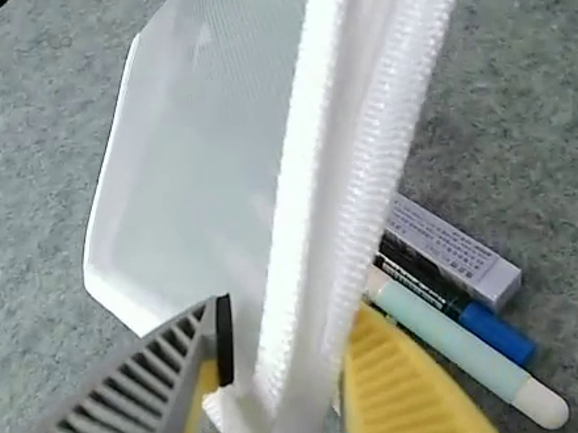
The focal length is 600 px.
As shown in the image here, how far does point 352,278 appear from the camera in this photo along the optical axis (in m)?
0.110

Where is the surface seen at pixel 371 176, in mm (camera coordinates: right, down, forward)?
(14, -7, 104)

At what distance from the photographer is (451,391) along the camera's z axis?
96 millimetres

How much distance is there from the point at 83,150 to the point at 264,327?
24.8 cm

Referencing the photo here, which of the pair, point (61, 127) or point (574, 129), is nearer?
point (574, 129)

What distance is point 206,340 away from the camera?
111mm

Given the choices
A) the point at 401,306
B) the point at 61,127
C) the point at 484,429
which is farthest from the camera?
the point at 61,127

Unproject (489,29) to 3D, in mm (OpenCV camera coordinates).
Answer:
(96, -90, 295)

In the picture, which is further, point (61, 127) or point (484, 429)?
point (61, 127)

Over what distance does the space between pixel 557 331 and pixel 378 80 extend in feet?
0.494

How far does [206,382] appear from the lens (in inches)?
4.34

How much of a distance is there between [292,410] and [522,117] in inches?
7.61

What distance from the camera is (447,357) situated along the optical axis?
21.3cm

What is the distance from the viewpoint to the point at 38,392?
0.254 m

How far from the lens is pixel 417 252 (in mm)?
229

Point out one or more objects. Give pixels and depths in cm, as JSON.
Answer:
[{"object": "lilac box", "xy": [452, 256], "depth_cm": 22.2}]

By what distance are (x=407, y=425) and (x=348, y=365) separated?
0.063ft

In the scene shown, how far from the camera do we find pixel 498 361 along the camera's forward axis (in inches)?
8.05
